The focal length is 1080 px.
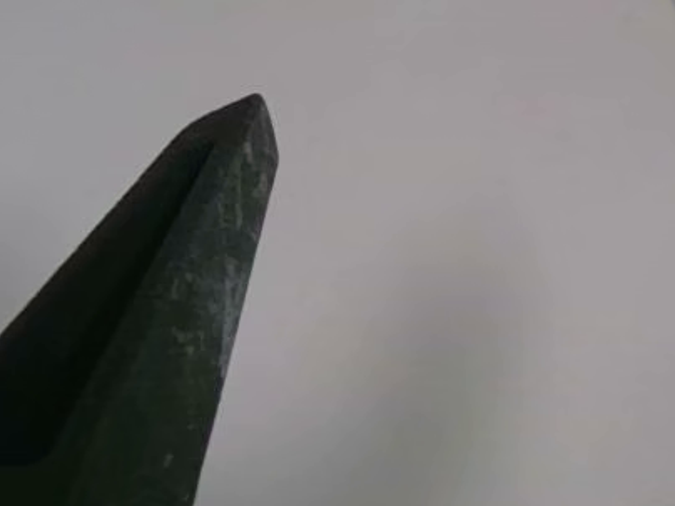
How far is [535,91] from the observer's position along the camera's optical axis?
248 mm

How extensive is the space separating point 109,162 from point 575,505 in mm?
126

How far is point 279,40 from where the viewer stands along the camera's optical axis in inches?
10.16

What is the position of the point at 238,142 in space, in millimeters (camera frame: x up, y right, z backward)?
(12, -10, -116)

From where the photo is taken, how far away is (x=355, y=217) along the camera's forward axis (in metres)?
0.244

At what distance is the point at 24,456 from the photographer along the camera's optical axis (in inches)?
3.23

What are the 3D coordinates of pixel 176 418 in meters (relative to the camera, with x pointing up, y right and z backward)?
(-0.014, -0.013, -0.099)

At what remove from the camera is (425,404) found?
231mm

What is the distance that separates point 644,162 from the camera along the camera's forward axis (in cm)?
24.0

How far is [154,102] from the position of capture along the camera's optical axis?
25.7 cm

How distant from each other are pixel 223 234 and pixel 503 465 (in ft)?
0.431

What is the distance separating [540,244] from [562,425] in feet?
0.131

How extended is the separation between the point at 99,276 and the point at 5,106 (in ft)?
0.575

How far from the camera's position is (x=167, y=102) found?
25.7 cm

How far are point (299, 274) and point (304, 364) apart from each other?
0.78 inches

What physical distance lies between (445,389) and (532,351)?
0.020 metres

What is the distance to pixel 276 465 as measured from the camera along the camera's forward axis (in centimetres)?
23.2

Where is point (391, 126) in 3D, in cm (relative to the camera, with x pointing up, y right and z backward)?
(2.9, 1.3, -24.9)

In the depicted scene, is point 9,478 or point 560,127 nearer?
point 9,478
